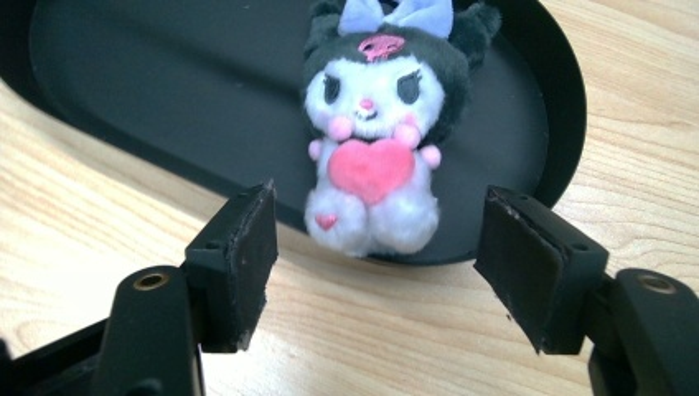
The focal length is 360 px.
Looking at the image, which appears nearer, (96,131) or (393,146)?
(393,146)

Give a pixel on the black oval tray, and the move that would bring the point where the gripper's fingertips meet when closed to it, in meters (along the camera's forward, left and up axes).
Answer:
(124, 81), offset (0.079, 0.130, 0.069)

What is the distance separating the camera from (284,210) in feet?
0.577

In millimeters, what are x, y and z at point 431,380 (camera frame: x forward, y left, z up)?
(162, -37, -83)

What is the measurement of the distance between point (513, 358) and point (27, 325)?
0.745 feet

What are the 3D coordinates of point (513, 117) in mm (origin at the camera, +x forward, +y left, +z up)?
(187, -86, 42)

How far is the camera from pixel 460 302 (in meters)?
0.169

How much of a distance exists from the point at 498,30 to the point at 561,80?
0.045 meters

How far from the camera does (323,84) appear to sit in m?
0.149

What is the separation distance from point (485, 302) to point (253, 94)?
157mm

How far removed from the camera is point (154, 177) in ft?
0.599

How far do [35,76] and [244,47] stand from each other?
0.112 metres

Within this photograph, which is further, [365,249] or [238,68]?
[238,68]

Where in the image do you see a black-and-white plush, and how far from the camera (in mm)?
(373,124), 142 mm

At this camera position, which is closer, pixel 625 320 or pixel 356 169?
pixel 625 320

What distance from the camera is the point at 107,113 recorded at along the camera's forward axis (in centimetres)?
18.8

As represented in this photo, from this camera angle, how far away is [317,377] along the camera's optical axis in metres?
0.162

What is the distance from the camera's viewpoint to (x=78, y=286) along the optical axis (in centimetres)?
17.1

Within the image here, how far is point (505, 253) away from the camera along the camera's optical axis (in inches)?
3.51
